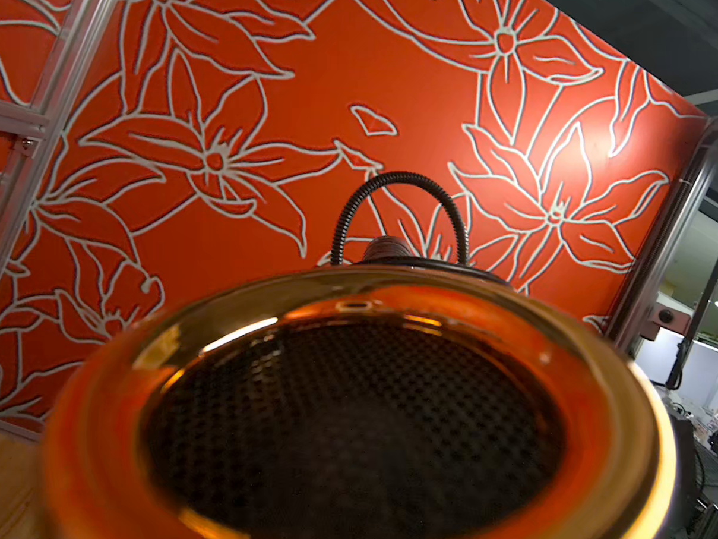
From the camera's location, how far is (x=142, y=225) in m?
0.630

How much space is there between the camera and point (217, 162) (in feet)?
2.068

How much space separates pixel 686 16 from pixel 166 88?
10.337ft

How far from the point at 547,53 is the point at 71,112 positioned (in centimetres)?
77.8

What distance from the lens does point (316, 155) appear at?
2.134 feet

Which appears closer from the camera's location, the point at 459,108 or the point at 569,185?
the point at 459,108

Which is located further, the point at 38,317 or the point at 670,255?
the point at 670,255

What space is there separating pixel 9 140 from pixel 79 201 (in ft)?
0.362

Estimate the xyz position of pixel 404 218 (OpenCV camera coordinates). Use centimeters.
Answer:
(7.9, -8.4, 68.9)

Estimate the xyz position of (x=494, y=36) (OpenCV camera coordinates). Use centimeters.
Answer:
(22.9, -37.2, 65.9)

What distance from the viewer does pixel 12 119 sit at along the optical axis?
0.504m

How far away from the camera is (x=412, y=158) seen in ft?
2.211

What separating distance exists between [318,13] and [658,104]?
63.3cm

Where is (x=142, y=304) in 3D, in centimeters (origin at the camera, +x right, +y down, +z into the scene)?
(-35.3, 5.1, 65.1)

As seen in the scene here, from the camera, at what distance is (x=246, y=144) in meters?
0.632

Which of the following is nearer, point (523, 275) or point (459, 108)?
point (459, 108)

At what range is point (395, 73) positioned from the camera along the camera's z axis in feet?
2.119

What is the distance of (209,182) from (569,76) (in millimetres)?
640

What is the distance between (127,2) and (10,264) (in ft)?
1.364

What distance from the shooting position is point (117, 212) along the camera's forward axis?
62.2 cm

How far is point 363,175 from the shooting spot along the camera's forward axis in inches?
26.25
